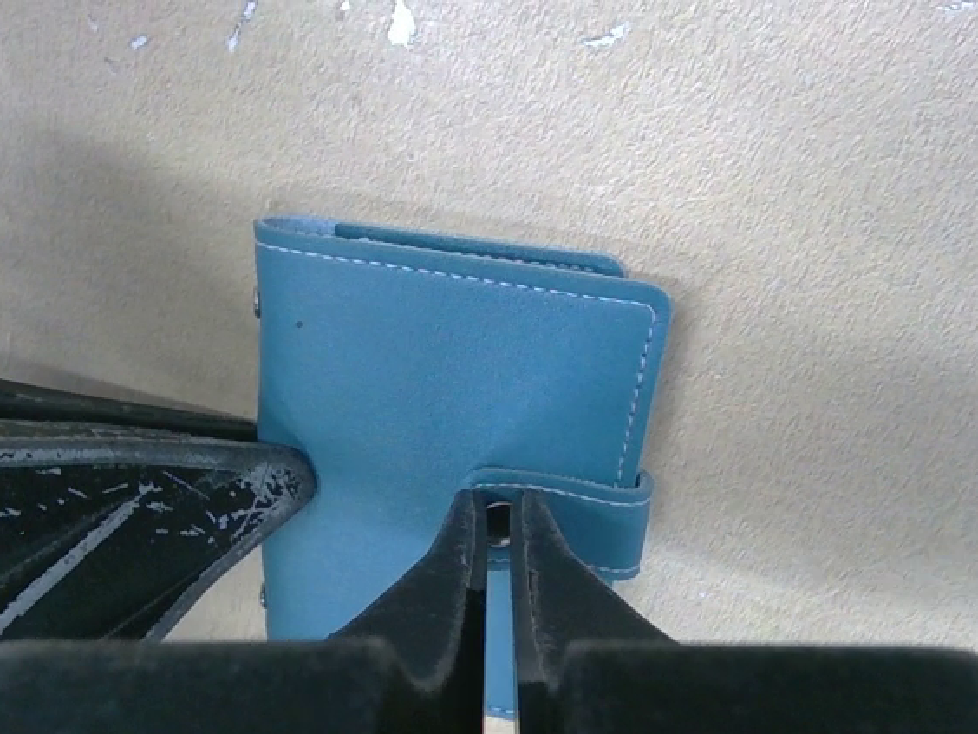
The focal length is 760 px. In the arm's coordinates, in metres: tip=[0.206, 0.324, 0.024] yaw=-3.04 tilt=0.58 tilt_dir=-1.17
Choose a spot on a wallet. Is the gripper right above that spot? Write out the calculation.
Wallet: at (460, 354)
Going straight down, the gripper lands at: (516, 472)
Error right in the image ≈ -0.008 m
Error up in the image ≈ 0.030 m
Image right, in the arm's axes = (cos(yaw), sin(yaw)) = (cos(-3.04), sin(-3.04)) = (-0.995, -0.101)
Image up, in the arm's axes = (-sin(yaw), cos(yaw)) = (0.101, -0.995)
Move = error right * image right + error up * image up = -0.008 * (-0.995, -0.101) + 0.030 * (0.101, -0.995) = (0.011, -0.029) m
Goal = tip + move = (0.206, 0.324) + (0.011, -0.029) = (0.217, 0.295) m
Distance to move = sqrt(0.011^2 + (-0.029)^2) = 0.031 m
Lined up (within 0.02 m)? 0.031 >= 0.02, so no
